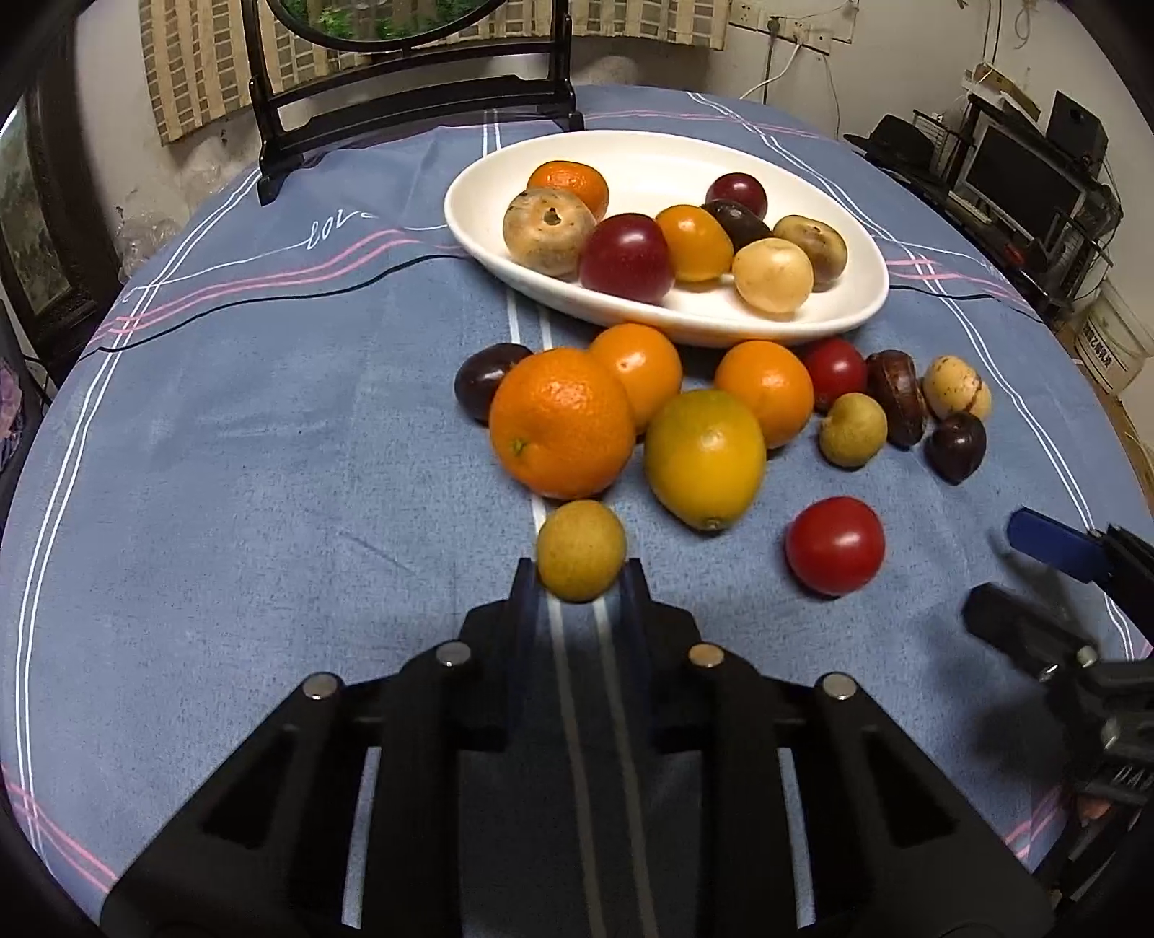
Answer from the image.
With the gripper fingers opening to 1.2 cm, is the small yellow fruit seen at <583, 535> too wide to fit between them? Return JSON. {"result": true}
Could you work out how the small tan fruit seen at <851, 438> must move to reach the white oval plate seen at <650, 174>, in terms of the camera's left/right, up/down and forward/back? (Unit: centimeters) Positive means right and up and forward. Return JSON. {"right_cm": -4.5, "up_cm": 20.2, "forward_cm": 13.7}
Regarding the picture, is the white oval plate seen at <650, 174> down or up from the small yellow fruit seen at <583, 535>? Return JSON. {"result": "up"}
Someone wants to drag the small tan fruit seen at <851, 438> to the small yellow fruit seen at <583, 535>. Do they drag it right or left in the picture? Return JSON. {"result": "left"}
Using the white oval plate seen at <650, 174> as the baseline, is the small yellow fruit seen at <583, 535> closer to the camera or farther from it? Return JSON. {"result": "closer"}
